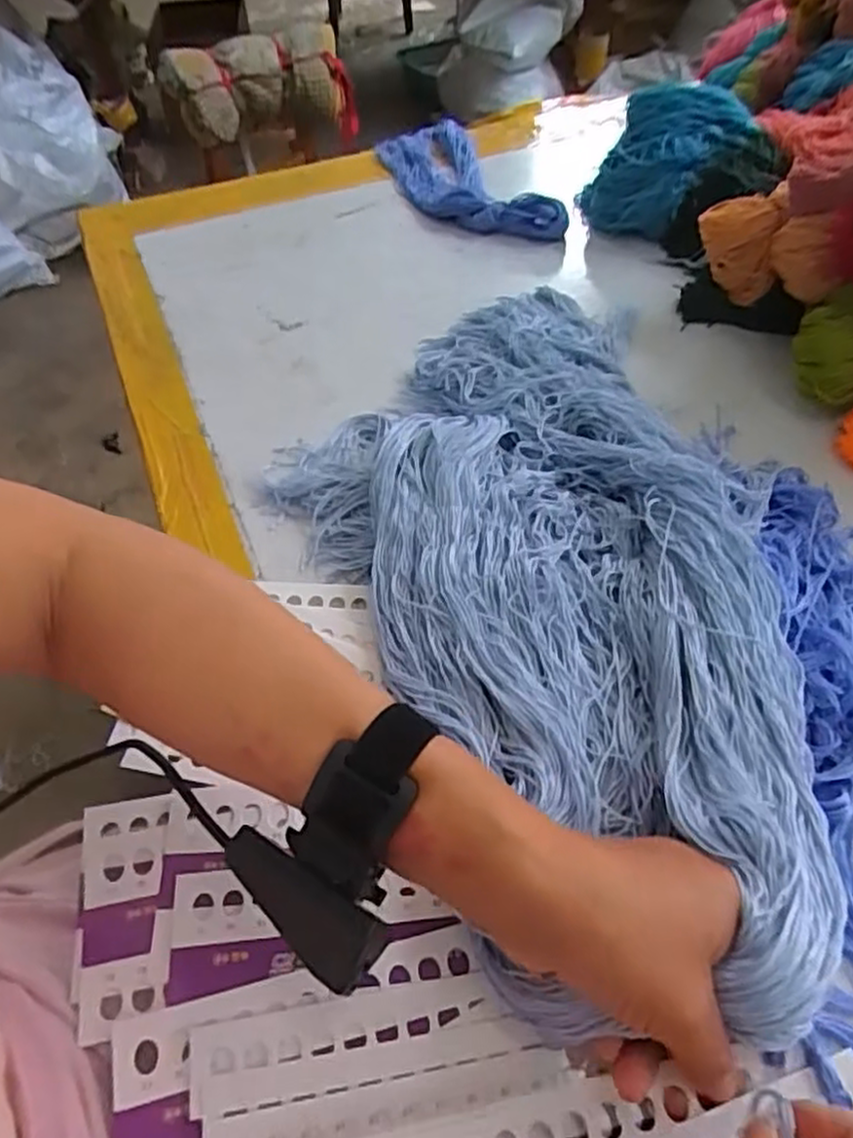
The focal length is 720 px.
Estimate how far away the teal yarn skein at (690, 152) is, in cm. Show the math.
Endpoints: (725, 88), (644, 241)
Actual size ≈ 16.5 cm
Size in the image = √((725 - 644)² + (241 - 88)²) = 173 px
Distance = focal length × actual size / size in the image = 720 × 16.5 / 173 = 68.7 cm
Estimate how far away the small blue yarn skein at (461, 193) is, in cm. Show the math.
Endpoints: (402, 134), (545, 243)
Actual size ≈ 19.1 cm
Size in the image = √((545 - 402)² + (243 - 134)²) = 180 px
Distance = focal length × actual size / size in the image = 720 × 19.1 / 180 = 76.4 cm
